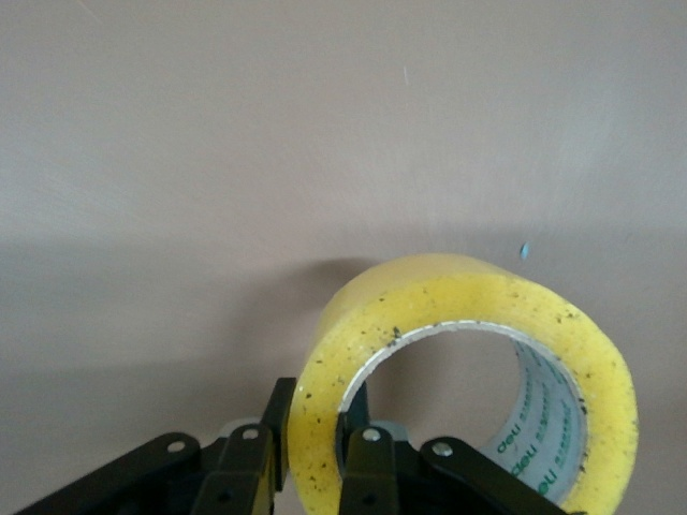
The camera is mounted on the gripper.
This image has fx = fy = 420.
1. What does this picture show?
A black robotic gripper holds a roll of yellowish packing tape by its rim above a plain, light greyish surface.
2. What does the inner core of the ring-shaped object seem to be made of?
It seems to be made of cardboard with green printing on it.
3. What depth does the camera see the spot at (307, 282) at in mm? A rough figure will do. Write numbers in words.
two hundred eighteen millimetres
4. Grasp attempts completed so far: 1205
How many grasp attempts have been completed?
1205 grasp attempts
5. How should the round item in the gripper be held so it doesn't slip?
Grip it firmly across the ring's wall, with one finger inside the hole and one outside.
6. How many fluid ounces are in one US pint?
16 fluid ounces
